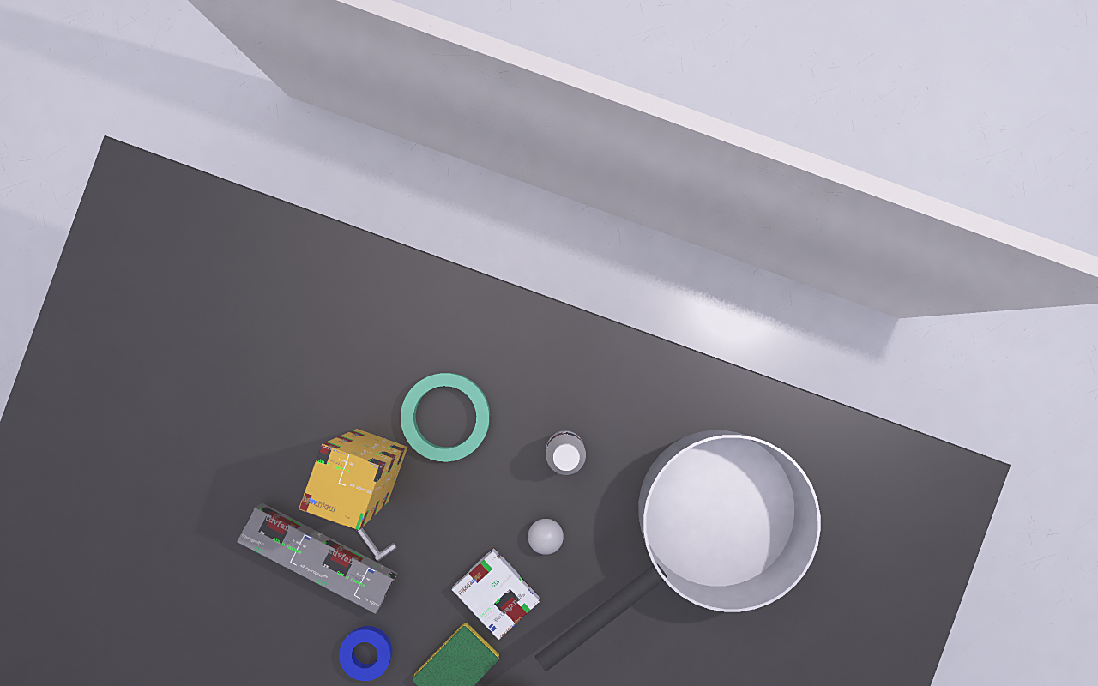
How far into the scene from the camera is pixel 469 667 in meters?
1.408

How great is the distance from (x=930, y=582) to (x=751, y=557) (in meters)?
0.222

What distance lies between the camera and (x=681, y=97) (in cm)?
217.0

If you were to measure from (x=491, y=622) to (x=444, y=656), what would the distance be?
7.0cm

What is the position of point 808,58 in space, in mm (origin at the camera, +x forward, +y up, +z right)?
(2170, 528, 482)

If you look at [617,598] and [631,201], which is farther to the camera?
[631,201]

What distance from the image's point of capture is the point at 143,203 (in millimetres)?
1433

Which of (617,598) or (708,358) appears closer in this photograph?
(617,598)

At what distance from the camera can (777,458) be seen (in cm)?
140.5

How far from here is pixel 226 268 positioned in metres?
1.433

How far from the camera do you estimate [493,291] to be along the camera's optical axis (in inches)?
56.40

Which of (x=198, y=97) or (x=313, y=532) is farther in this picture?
(x=198, y=97)

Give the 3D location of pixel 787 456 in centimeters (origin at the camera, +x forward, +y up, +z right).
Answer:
(131.7, -12.8, 26.9)

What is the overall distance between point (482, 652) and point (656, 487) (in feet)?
0.951

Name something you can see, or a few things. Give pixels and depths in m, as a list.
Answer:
- box (317, 557): 1.393 m

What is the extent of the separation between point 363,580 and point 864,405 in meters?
1.132

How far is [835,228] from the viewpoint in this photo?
1.510 m

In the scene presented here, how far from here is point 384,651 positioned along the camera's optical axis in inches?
55.63
